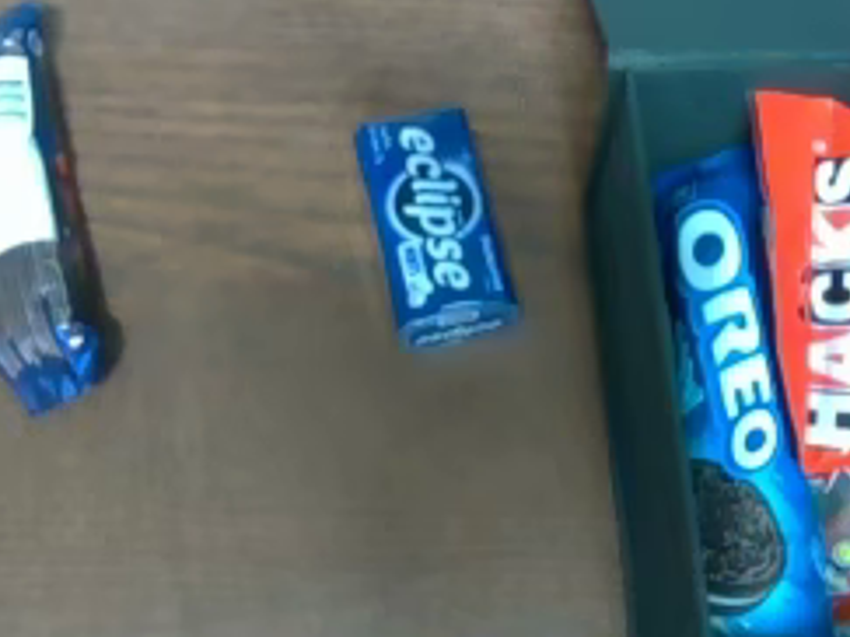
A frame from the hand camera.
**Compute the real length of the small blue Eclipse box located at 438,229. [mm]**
79

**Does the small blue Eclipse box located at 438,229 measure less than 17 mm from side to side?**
No.

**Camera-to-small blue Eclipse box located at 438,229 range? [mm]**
368

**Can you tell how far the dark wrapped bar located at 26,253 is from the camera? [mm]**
354

